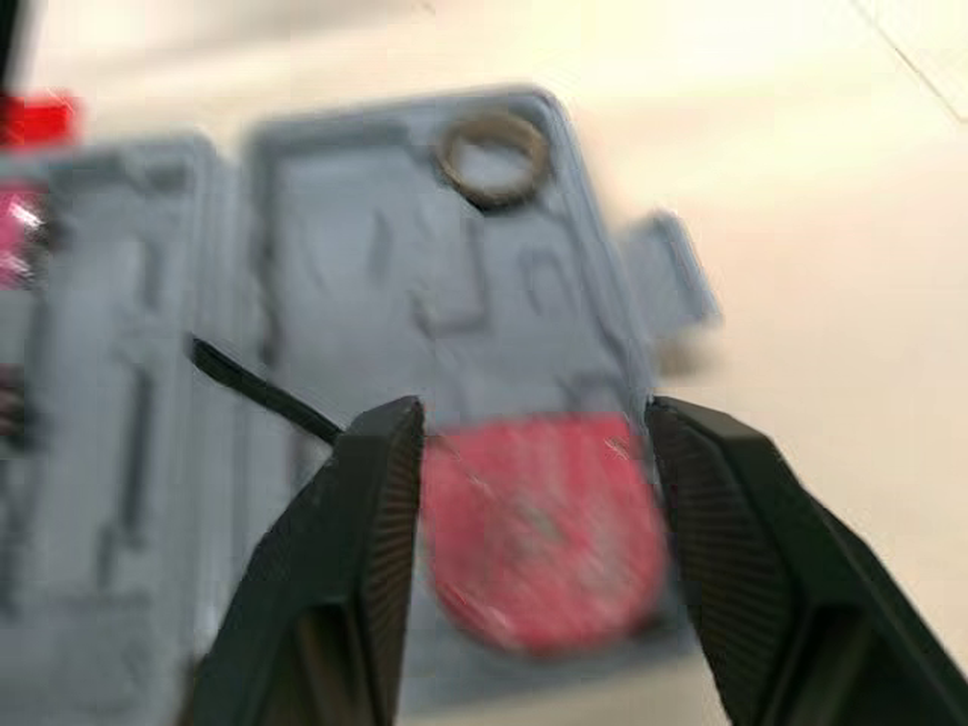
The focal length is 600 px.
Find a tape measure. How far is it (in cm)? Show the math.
Position in the image: (537, 522)
Edges: (528, 419), (561, 653)
Size in the image = sqrt((561 - 528)^2 + (653 - 419)^2) = 236 px
Actual size: about 5.8 cm
Distance = focal length * actual size / size in the image = 600 * 5.8 / 236 = 14.7 cm
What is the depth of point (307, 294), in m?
0.20
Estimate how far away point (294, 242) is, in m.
0.21
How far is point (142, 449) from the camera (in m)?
0.17
